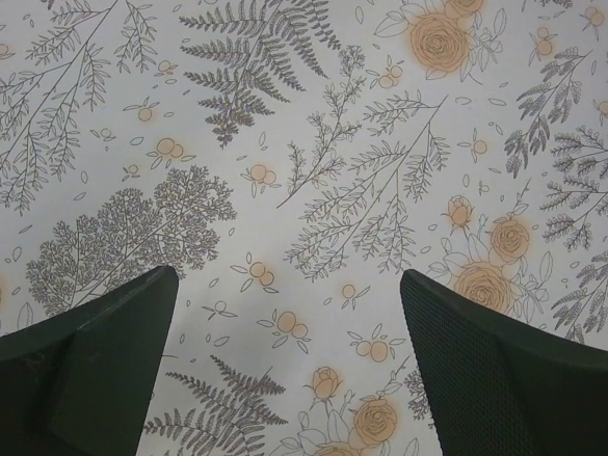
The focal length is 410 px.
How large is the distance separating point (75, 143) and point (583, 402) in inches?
10.61

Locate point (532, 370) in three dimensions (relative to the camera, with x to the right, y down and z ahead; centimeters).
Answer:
(3.9, 2.4, 7.0)

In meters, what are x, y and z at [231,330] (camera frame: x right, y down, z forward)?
(-0.044, 0.062, 0.246)

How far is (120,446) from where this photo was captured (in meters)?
0.10

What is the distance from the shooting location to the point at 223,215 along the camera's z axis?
0.25 meters

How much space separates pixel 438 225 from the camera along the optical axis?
0.27 m

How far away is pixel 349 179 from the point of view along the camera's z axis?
264 millimetres

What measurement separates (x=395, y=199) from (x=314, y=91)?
3.46 inches

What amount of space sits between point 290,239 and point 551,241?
0.578 feet

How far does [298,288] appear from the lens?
0.831ft

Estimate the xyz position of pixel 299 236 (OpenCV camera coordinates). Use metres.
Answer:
(-0.003, 0.005, 0.256)

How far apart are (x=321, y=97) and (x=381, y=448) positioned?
8.84 inches

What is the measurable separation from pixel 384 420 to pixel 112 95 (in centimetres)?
26.4

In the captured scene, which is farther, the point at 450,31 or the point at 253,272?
the point at 450,31

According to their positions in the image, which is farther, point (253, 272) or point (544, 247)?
point (544, 247)

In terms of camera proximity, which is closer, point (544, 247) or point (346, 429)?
point (346, 429)

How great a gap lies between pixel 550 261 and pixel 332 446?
187 millimetres

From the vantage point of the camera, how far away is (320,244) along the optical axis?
25.7 centimetres

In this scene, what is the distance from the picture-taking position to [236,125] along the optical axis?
0.26 m

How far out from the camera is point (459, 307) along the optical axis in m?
0.10

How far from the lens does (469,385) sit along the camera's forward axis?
0.09 metres
